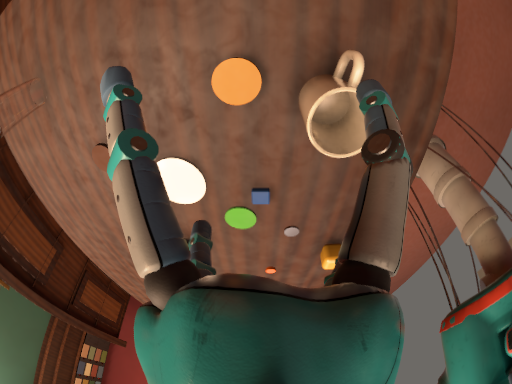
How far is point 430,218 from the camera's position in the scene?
4.996 feet

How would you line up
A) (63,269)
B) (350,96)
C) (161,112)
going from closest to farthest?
(350,96), (161,112), (63,269)

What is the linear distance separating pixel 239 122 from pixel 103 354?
360.0 cm

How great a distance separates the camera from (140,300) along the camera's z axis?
36.47 inches

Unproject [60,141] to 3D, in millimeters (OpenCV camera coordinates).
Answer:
(-398, -103, 285)

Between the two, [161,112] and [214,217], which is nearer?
[161,112]

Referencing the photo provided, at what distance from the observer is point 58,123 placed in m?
0.258

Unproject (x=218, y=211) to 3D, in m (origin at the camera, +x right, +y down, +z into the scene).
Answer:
(-0.071, 0.037, 0.389)

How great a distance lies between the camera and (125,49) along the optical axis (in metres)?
0.194

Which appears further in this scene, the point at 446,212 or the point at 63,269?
the point at 446,212

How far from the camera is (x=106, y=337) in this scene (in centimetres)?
136.4

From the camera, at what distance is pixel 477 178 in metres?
1.158

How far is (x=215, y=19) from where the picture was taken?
0.587 ft

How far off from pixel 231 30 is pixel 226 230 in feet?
1.174

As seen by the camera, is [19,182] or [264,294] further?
[19,182]

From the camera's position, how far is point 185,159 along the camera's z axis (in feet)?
1.021

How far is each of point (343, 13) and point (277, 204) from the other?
1.027 feet

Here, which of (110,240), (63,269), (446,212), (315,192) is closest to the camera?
(315,192)

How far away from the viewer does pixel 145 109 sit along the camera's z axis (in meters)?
0.256

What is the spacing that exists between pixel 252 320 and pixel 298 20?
0.264m

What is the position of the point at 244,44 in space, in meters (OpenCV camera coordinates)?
(-0.013, -0.171, 0.201)

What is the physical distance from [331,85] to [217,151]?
188 mm

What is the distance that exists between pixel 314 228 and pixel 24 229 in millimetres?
1769
